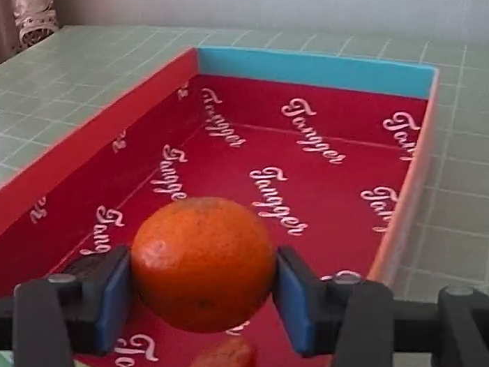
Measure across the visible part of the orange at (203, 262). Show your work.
Real size ≈ 3.2 cm
Endpoints: (203, 197), (203, 331)
Size in pixels = 331 − 197 = 134 px
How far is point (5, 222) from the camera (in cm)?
23.0
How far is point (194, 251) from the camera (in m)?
0.113
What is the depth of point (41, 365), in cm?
6.5
